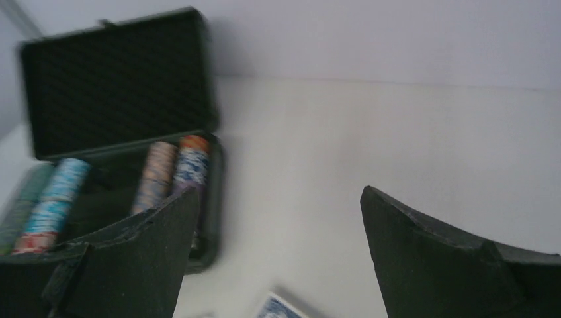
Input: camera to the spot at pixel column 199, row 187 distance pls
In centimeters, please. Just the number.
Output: 39.1
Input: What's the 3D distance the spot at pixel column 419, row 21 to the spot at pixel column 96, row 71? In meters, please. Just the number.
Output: 0.557
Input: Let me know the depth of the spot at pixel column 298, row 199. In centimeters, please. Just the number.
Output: 42.3
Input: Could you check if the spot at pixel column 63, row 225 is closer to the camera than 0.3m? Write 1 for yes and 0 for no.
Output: 0
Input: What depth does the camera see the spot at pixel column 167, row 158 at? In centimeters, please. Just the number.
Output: 43.3
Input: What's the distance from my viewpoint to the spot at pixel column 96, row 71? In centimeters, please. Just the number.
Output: 50.2
